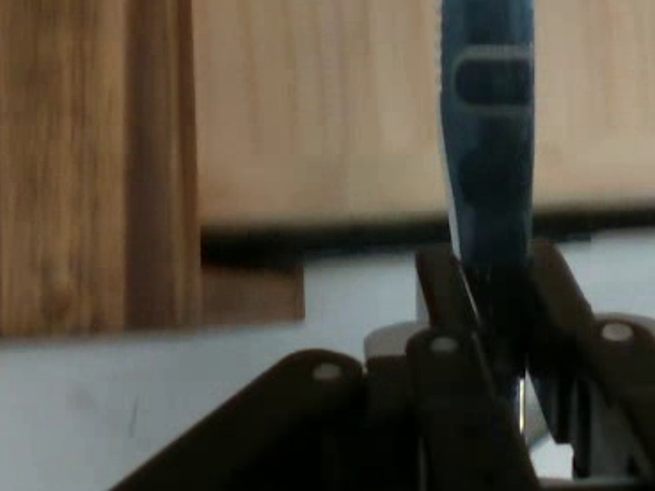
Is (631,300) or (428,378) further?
(631,300)

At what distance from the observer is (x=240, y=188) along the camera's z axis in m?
0.39

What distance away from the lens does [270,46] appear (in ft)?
1.26

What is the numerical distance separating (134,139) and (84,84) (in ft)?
0.07

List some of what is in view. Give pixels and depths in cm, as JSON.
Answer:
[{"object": "blade", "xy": [485, 23], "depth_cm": 16.8}]

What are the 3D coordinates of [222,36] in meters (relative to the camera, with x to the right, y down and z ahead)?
(-0.038, -0.077, 0.388)

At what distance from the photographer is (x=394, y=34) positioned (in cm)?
37.7

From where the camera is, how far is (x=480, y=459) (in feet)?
0.37

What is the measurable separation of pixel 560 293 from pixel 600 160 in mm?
212

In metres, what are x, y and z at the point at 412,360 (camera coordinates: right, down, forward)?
(0.012, 0.016, 0.146)

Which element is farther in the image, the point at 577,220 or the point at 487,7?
the point at 577,220

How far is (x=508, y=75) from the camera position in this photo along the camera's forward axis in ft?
0.56

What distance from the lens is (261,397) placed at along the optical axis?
5.43 inches

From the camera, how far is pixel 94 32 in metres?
0.28

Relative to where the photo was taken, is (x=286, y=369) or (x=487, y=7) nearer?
(x=286, y=369)

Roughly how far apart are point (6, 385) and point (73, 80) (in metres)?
0.18

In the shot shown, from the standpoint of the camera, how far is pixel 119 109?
0.27m

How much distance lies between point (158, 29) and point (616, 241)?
187mm
